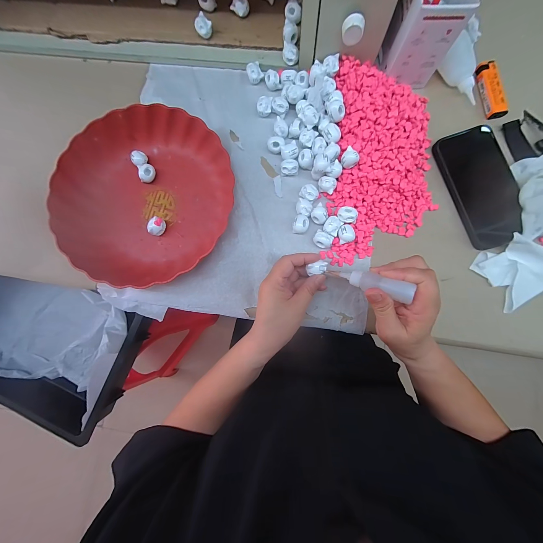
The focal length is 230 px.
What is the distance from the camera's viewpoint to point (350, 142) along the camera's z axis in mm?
312

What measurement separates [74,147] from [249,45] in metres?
0.299

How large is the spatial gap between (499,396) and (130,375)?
5.334 ft

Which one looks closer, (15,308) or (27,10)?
(27,10)

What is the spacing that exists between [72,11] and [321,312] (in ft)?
2.064

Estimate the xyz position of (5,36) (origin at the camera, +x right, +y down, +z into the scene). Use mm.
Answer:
(-446, -393, 384)

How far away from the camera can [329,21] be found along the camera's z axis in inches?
11.17

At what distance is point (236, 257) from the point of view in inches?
12.59

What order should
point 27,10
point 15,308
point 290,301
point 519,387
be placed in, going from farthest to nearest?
point 519,387
point 15,308
point 27,10
point 290,301

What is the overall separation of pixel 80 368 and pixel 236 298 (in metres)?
0.563

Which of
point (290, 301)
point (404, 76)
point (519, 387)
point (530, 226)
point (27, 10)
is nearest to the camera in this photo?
point (290, 301)

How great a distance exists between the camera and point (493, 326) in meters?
0.296

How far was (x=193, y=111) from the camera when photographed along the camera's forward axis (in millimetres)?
353

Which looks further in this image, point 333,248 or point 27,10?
point 27,10

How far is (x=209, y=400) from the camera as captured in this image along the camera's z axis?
0.903 ft

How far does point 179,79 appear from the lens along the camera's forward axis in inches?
14.28

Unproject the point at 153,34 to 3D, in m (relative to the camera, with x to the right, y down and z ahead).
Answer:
(-0.186, -0.374, 0.362)

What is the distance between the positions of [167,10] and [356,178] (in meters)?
0.403

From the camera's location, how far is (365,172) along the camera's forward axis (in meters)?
0.301

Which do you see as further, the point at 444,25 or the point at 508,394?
the point at 508,394

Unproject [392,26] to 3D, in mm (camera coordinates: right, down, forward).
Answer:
(160, -323, 302)

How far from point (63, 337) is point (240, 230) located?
23.90 inches

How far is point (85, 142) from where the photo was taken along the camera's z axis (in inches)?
12.67
